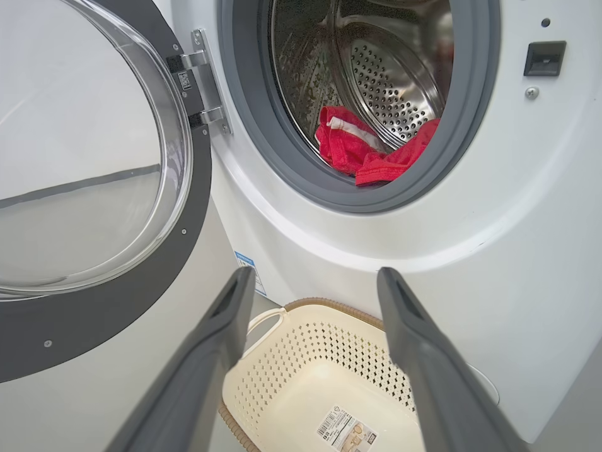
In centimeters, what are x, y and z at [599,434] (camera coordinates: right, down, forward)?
(39.6, 27.7, 38.3)

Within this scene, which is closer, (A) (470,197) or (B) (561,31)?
(B) (561,31)

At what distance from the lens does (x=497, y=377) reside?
0.35 metres

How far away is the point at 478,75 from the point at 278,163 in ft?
0.91

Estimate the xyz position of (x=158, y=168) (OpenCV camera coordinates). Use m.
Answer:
(-0.200, -0.080, 0.432)

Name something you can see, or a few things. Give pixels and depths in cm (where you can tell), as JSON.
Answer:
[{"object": "basket", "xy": [306, 351], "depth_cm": 54.0}, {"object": "blue label", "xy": [246, 261]}, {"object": "clothes", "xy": [357, 154], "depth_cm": 45.1}, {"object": "door hinge", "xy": [200, 81], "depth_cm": 44.6}]

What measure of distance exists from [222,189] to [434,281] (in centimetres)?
39.0

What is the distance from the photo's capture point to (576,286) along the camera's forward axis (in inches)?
9.54

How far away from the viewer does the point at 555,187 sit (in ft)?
0.72

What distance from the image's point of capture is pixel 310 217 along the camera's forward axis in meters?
0.46

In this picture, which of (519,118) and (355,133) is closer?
(519,118)

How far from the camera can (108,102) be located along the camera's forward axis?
0.38 metres

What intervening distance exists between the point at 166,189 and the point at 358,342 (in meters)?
0.37

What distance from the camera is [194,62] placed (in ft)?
1.39

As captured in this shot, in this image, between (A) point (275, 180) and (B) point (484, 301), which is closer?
(B) point (484, 301)

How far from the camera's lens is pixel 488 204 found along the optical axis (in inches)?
10.69

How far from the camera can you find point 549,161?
0.22 meters

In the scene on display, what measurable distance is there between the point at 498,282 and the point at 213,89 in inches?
17.05
